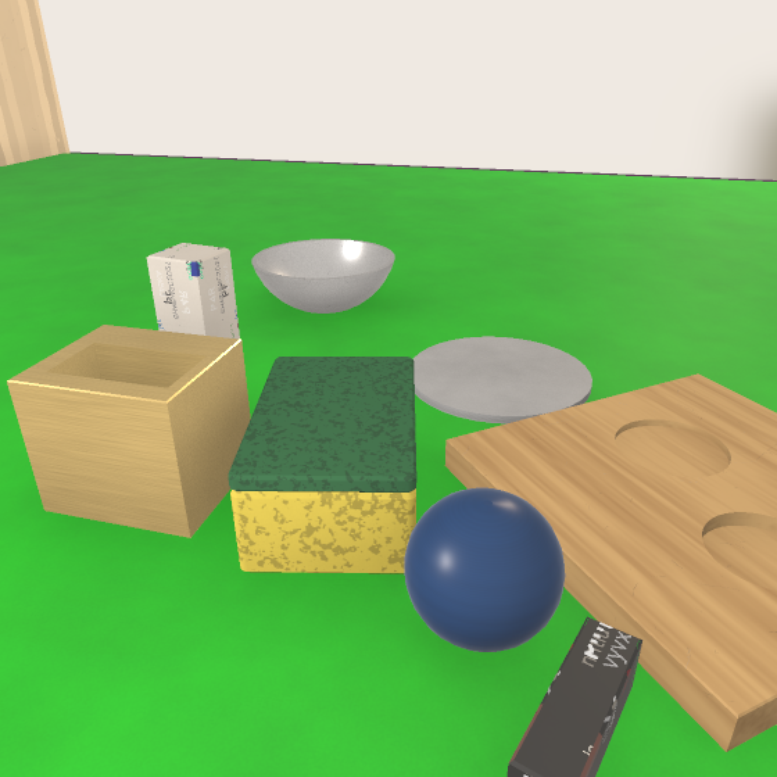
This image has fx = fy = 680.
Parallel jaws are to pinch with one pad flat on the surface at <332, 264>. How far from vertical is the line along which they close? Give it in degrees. 54
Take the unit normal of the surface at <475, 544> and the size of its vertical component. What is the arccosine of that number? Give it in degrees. 36
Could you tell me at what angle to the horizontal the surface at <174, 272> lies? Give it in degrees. 90
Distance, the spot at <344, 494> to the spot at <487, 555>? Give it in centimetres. 5
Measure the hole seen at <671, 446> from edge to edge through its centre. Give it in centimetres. 4
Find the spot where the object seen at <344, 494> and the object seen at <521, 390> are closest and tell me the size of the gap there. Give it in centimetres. 3
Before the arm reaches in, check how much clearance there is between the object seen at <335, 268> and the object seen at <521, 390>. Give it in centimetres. 7
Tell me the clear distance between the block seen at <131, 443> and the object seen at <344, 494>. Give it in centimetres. 1
